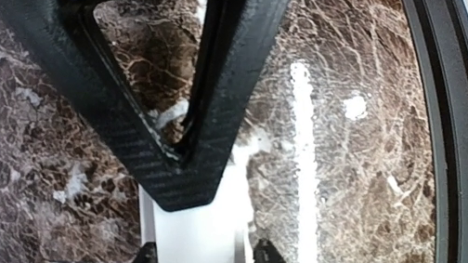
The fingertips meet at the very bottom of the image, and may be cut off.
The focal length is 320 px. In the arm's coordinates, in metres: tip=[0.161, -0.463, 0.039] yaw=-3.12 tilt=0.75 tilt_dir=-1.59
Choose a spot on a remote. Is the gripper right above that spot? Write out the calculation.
Remote: pixel (195, 252)
Where the gripper would land: (208, 254)
Error right in the image ≈ -0.004 m
Error up in the image ≈ 0.001 m
Image right, in the arm's axes = (cos(yaw), sin(yaw)) = (cos(-3.12), sin(-3.12)) = (-1.000, -0.022)
Image up, in the arm's axes = (-sin(yaw), cos(yaw)) = (0.022, -1.000)
Move = error right * image right + error up * image up = -0.004 * (-1.000, -0.022) + 0.001 * (0.022, -1.000) = (0.004, -0.001) m
Target = tip + move = (0.161, -0.463) + (0.004, -0.001) = (0.165, -0.464) m
Distance to move = sqrt(0.004^2 + (-0.001)^2) = 0.004 m
Lined up (within 0.02 m)? 0.004 < 0.02, so yes
